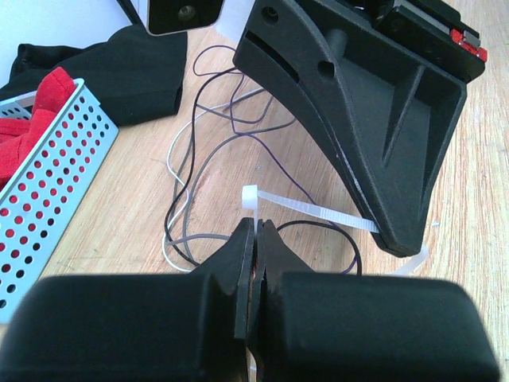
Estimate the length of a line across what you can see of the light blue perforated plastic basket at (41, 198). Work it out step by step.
Physical size ≈ 7.8 cm
Opposite edges: (8, 183), (71, 217)
Size in pixels = √((71 - 8)² + (217 - 183)²) = 72 px
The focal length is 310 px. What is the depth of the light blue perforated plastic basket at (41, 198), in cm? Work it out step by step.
Depth = focal length · physical size / size in pixels = 310 · 7.8 / 72 = 33.6 cm
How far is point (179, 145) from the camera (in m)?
0.377
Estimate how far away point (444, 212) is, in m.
0.216
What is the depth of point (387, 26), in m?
0.124
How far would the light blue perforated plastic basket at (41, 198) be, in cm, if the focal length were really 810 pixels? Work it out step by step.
Depth = focal length · physical size / size in pixels = 810 · 7.8 / 72 = 87.8 cm
